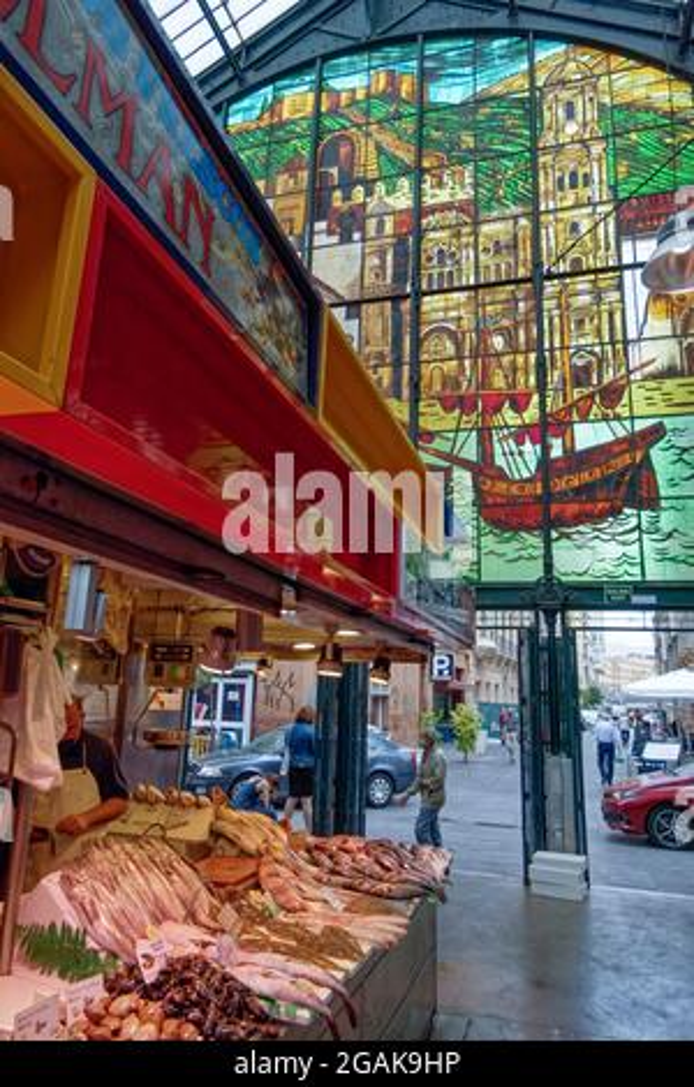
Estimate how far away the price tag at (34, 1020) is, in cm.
202.0
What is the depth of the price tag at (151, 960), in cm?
241.8
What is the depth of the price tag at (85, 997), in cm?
222.5
